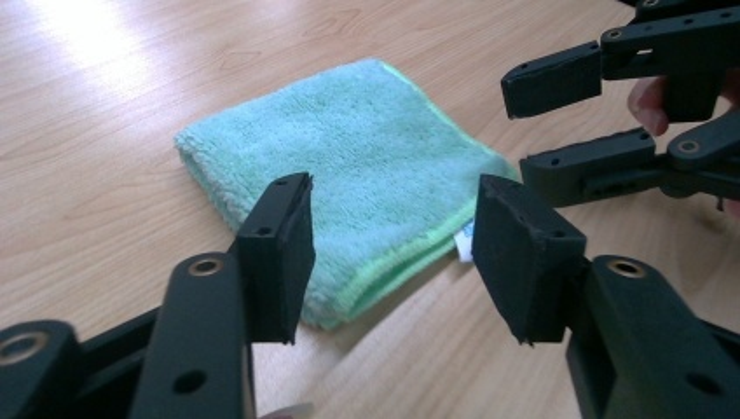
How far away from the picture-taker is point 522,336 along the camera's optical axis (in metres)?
0.081

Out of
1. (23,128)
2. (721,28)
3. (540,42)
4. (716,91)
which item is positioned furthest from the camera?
(540,42)

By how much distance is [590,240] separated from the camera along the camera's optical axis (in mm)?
194

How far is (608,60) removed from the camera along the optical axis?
158 millimetres

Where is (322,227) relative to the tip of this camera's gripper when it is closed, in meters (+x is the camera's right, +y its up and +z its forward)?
(-0.029, -0.001, 0.040)

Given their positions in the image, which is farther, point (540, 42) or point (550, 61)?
point (540, 42)

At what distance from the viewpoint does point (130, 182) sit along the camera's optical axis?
0.609ft

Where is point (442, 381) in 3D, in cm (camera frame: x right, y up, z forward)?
(2.9, -6.7, 14.6)

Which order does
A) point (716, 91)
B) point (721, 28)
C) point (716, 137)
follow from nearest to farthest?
point (716, 137) < point (721, 28) < point (716, 91)

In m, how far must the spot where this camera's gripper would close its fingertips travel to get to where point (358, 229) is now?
0.045

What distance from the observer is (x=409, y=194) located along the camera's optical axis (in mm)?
173

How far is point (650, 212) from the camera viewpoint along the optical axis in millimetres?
210

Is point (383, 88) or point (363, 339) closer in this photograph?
point (363, 339)

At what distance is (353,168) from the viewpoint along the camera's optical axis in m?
0.180

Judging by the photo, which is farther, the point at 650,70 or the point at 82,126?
the point at 82,126

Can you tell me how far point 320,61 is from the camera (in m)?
0.259

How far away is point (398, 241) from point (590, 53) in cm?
10.9

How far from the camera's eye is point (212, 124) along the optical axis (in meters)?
0.178

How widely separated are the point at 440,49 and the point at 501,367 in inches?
8.91

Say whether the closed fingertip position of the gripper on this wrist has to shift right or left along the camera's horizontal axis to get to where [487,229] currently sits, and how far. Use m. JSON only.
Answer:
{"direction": "right", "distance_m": 0.020}

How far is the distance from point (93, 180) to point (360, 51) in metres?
0.185

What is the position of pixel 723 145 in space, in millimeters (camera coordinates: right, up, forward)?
(103, 18, 109)

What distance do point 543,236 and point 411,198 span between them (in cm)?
9.9

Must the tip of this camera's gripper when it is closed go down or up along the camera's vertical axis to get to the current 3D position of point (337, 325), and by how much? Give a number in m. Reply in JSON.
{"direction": "down", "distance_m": 0.041}

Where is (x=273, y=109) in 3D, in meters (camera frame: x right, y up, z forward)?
(-0.048, 0.050, 0.190)

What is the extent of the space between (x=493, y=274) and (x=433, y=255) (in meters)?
0.069

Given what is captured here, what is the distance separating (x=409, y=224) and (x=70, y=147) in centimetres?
17.9
